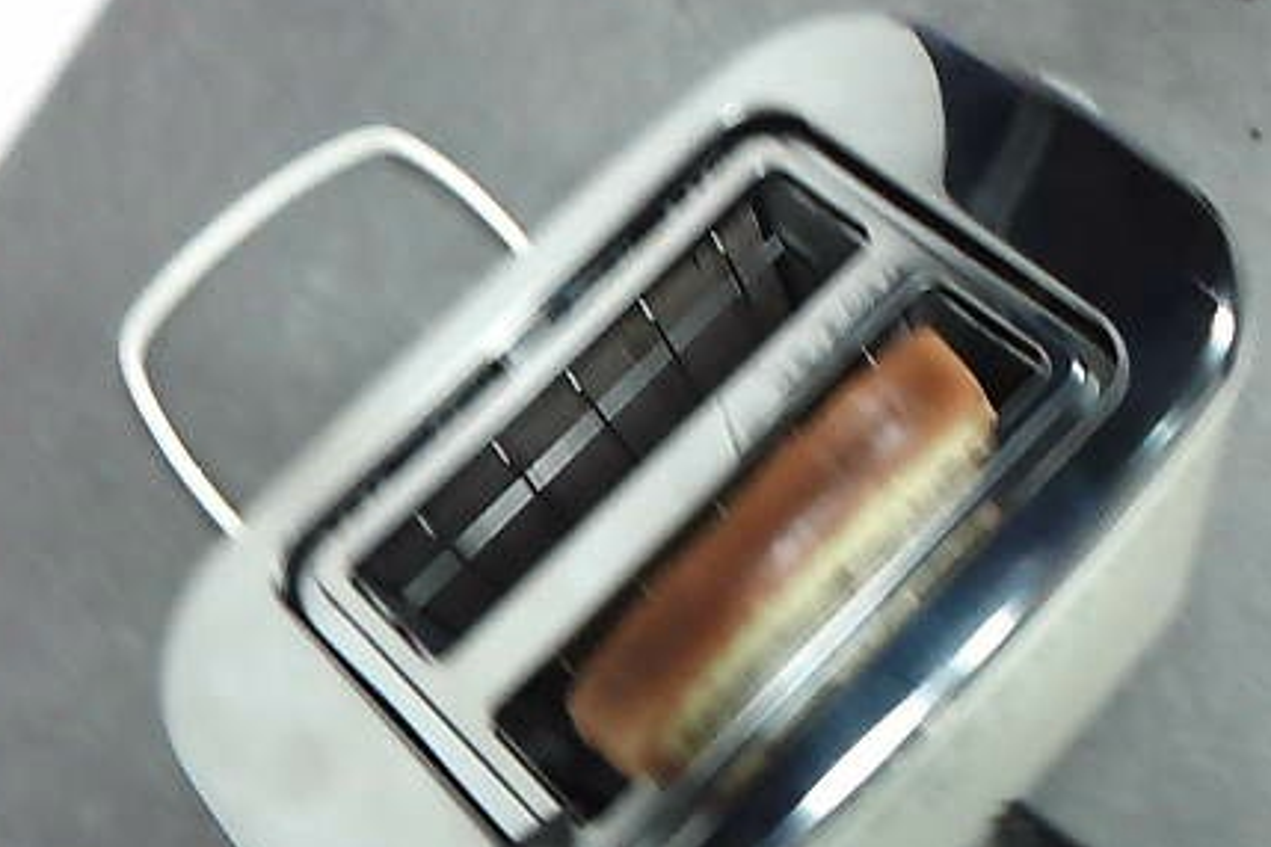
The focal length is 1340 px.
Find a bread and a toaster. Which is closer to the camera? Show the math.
Bread: pixel (899, 436), depth ≈ 25.5 cm
Toaster: pixel (386, 629), depth ≈ 29.9 cm
Comparison: 25.5 < 29.9
Closer to the camera: bread
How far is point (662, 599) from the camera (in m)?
0.25
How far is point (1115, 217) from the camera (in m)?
0.30
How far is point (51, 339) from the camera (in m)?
0.58
